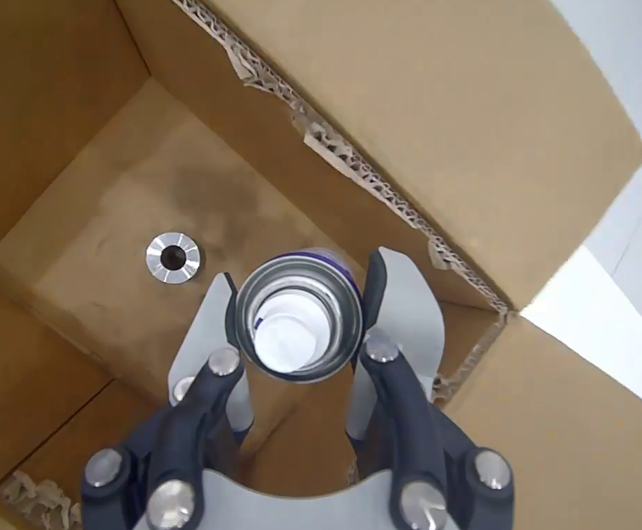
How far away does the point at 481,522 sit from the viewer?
0.062 metres

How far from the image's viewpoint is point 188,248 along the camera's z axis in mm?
269

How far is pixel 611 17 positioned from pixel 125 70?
1.755 m

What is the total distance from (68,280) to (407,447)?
1.007 feet

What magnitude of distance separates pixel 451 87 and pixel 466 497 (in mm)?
169

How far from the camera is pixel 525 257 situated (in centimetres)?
18.1

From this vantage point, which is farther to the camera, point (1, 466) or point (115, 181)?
point (115, 181)

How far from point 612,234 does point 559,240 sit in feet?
4.576

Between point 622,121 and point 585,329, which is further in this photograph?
point 585,329

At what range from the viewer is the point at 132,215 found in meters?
0.282

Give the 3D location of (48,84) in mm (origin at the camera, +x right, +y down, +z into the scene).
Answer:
(-171, -113, 198)

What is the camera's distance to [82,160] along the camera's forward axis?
27.2cm

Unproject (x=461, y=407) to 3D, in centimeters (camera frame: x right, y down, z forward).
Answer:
(7.3, 7.5, 17.7)

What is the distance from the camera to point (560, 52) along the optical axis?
169 millimetres

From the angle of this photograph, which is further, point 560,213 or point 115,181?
point 115,181

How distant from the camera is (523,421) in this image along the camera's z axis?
0.556 ft

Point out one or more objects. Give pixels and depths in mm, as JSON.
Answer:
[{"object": "upright spray can", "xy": [294, 329], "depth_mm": 100}, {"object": "box walls", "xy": [36, 100], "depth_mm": 199}]

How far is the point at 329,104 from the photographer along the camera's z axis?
157mm
